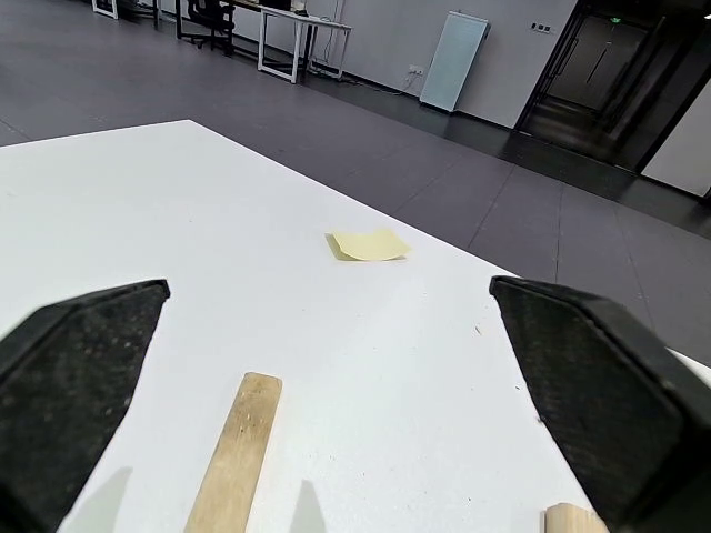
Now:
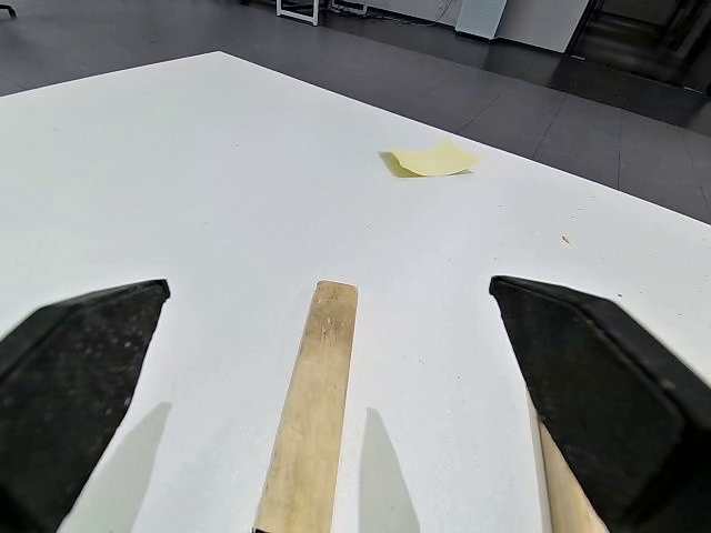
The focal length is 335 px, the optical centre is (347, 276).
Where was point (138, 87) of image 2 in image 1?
[101, 156]
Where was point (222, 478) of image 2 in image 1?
out of view
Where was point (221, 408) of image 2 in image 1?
[130, 511]
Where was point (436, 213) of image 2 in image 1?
[368, 300]
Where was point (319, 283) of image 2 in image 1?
[246, 375]
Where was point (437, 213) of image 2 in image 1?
[369, 300]
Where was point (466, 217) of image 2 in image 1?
[394, 304]
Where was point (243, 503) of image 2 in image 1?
out of view
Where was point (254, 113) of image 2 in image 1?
[213, 189]
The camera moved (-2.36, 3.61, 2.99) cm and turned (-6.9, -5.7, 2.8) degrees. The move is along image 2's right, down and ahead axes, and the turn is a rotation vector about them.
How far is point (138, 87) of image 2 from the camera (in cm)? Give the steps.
In image 1: (101, 156)
Lens distortion: small
Corrected for the turn = (101, 156) rotated by (6.9, 5.7, -2.8) degrees = (133, 130)
Disparity in y = 130 - 87 = 43 px
Pixels from centre = 130 - 276 = -146 px
Depth = (focal length × move down - pixels from centre × move ahead) / disparity = (335 × 3.61 - (-146) × 2.99) / 43 = (1209.35 - (-436.54)) / 43 = 1645.89 / 43 = 38.3 cm
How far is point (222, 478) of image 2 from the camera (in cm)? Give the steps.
In image 1: out of view, so can't triangulate
Depth ≈ 12.7 cm
